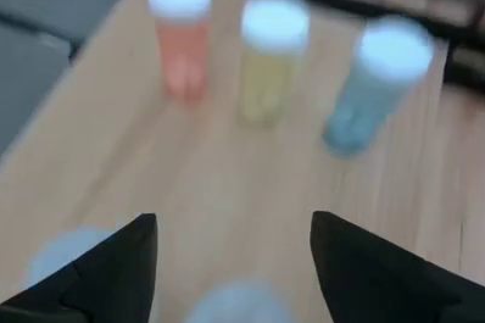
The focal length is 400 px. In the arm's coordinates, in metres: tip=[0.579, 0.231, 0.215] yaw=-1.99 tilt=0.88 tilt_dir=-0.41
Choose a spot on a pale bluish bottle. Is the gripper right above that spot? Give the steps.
Pale bluish bottle: pixel (395, 48)
Going straight down, the gripper lands at: (224, 285)
Error right in the picture ≈ 0.062 m
Error up in the picture ≈ 0.069 m
Picture right, in the arm's axes = (cos(yaw), sin(yaw)) = (cos(-1.99), sin(-1.99)) = (-0.407, -0.913)
Picture up, in the arm's axes = (-sin(yaw), cos(yaw)) = (0.913, -0.407)
Move = error right × picture right + error up × picture up = 0.062 × (-0.407, -0.913) + 0.069 × (0.913, -0.407) = (0.038, -0.085) m
Goal = tip + move = (0.579, 0.231) + (0.038, -0.085) = (0.617, 0.146) m
Length of the move = √(0.038² + (-0.085)²) = 0.093 m
Lined up (within 0.02 m)? 0.093 ≥ 0.02, so no
